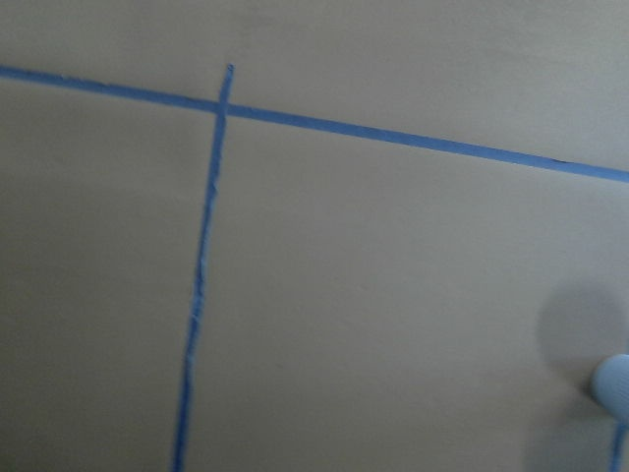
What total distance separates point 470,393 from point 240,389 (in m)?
0.21

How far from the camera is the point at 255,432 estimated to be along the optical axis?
15.93 inches

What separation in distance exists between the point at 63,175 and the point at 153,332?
0.15 metres

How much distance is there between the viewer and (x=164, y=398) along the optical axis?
1.311 feet

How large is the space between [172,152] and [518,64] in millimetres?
316

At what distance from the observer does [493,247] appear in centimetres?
41.2

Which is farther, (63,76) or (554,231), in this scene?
(554,231)

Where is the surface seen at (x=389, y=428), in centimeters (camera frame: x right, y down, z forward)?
(6.7, 17.0, 41.1)

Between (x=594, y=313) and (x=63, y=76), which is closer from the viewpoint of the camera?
(x=63, y=76)

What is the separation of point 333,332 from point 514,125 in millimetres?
246

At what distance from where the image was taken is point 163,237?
39.6 centimetres

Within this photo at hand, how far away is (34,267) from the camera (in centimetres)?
39.1

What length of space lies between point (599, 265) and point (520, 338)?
9.9 centimetres

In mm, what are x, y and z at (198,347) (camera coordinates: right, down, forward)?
(-102, 95, 400)

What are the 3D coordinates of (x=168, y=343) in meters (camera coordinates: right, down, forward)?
(-0.128, 0.091, 0.398)

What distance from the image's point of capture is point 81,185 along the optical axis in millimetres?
390

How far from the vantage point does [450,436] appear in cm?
41.4

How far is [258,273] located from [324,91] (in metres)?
0.17

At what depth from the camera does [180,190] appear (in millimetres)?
395

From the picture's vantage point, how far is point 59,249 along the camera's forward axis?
39.1 cm
